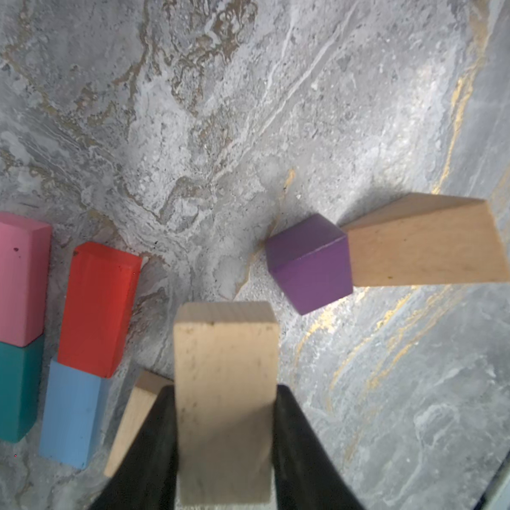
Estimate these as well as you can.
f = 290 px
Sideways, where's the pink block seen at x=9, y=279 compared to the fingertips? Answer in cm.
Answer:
10.6 cm to the left
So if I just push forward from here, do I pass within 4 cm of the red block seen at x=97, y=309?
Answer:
No
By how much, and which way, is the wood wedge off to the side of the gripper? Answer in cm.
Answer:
7.2 cm to the right
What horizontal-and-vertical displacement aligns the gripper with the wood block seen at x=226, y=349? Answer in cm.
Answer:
0.1 cm to the left and 2.7 cm up
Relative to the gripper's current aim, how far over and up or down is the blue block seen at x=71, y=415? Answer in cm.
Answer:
8.5 cm to the left and 5.9 cm down
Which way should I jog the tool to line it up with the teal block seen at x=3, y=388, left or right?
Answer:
Left
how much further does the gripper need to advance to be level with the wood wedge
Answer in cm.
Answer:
3.2 cm
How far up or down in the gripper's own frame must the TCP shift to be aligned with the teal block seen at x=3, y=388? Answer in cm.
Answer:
4.8 cm down
